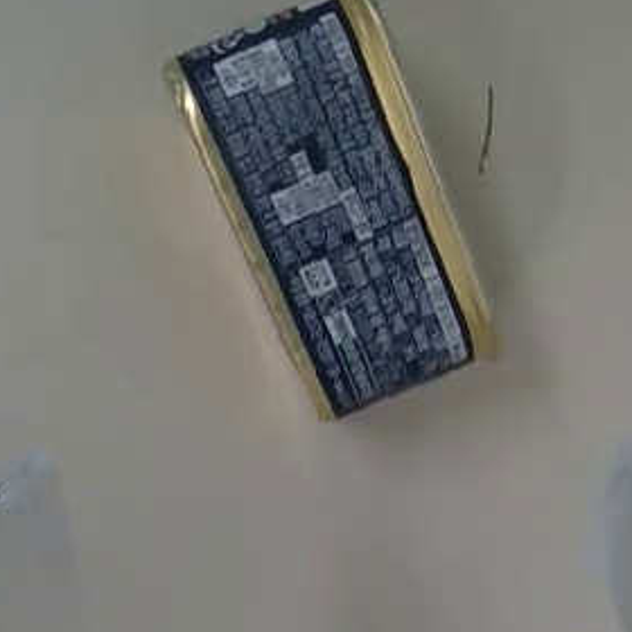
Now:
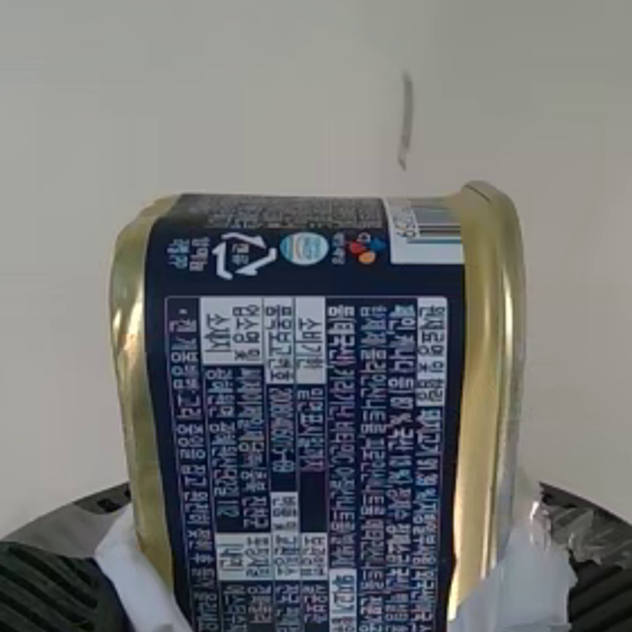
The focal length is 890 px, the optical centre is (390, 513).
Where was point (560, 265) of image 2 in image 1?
[605, 280]
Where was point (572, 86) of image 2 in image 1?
[623, 124]
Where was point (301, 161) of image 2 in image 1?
hidden
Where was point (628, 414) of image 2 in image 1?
out of view
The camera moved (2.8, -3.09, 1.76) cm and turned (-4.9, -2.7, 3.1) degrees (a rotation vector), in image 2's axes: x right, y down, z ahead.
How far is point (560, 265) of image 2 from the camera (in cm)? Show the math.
In image 1: (605, 280)
Lens distortion: small
Corrected for the turn = (605, 280) rotated by (4.9, 2.7, -3.1) degrees = (641, 180)
Parallax in y = 180 - 265 = -85 px
Pixels from centre = 180 - 513 = -333 px
Depth = (focal length · move down - pixels from centre · move ahead) / parallax = (890 · (-3.09) - (-333) · 1.76) / (-85) = (-2750.1 - (-586.08)) / (-85) = -2164.02 / (-85) = 25.5 cm
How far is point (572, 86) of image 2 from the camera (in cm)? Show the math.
In image 1: (623, 124)
Lens distortion: small
Corrected for the turn = (623, 124) rotated by (4.9, 2.7, -3.1) degrees = (655, 9)
Parallax in x = 655 - 572 = 83 px
Pixels from centre = 655 - 390 = 265 px
Depth = (focal length · move right - pixels from centre · move ahead) / parallax = (890 · 2.8 - 265 · 1.76) / 83 = (2492 - 466.4) / 83 = 2025.6 / 83 = 24.4 cm
